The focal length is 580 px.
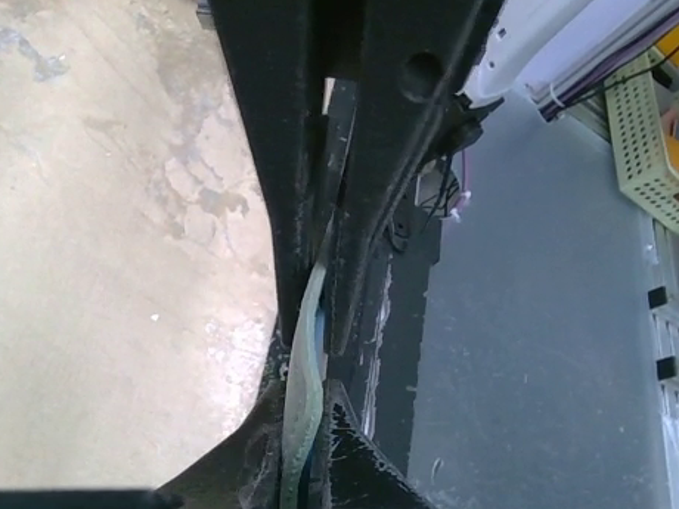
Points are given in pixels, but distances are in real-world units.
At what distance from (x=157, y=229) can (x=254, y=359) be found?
134 mm

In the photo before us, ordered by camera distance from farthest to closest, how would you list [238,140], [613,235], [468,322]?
[613,235] > [468,322] > [238,140]

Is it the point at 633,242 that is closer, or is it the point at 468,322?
the point at 468,322

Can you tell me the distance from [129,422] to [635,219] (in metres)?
0.832

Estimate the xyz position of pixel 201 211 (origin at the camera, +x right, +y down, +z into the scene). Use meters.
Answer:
(-0.120, -0.037, 0.505)

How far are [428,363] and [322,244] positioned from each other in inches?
17.51

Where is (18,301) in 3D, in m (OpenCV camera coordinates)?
(-0.223, 0.033, 0.396)

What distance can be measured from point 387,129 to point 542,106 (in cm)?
85.7

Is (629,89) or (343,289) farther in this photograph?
(629,89)

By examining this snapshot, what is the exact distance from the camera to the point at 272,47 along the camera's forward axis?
10.8 centimetres

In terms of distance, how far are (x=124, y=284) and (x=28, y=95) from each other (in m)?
0.172

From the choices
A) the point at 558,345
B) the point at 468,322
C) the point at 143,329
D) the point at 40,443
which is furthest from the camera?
the point at 558,345

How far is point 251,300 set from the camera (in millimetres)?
495

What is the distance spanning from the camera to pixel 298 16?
10.3 cm

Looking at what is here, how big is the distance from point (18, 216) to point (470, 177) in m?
0.505

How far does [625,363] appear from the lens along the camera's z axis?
742 mm

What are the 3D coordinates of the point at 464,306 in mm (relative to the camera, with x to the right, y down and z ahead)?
(135, 57, 623)

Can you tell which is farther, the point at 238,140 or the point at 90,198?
the point at 238,140

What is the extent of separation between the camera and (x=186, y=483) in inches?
3.19

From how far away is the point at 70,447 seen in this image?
37.3cm

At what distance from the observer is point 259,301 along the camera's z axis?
49.8 centimetres

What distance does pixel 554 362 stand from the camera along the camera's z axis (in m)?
0.667

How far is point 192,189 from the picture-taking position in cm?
51.0
